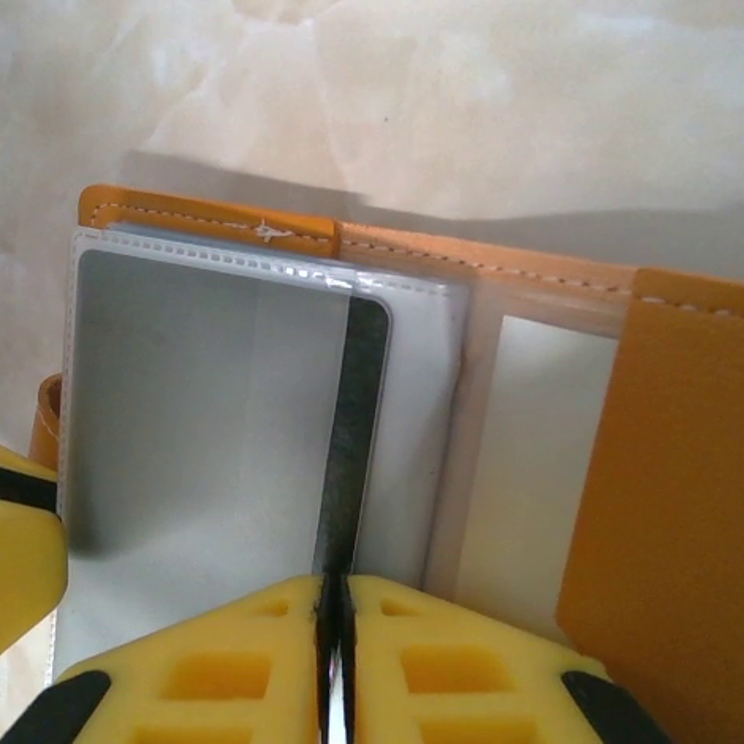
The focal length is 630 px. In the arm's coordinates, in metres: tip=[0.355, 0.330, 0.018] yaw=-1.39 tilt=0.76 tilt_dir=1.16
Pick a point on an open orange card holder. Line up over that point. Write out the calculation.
Open orange card holder: at (714, 523)
Going straight down, the gripper lands at: (363, 592)
Offset right in the image ≈ 0.049 m
Offset up in the image ≈ 0.022 m
Image right, in the arm's axes = (cos(yaw), sin(yaw)) = (cos(-1.39), sin(-1.39)) = (0.180, -0.984)
Image up, in the arm's axes = (-sin(yaw), cos(yaw)) = (0.984, 0.180)
Move = offset right × image right + offset up × image up = 0.049 × (0.180, -0.984) + 0.022 × (0.984, 0.180) = (0.030, -0.044) m
Goal = tip + move = (0.355, 0.330) + (0.030, -0.044) = (0.385, 0.286) m
Length of the move = √(0.030² + (-0.044)²) = 0.053 m
Lined up before the move (within 0.02 m)? 0.053 ≥ 0.02, so no
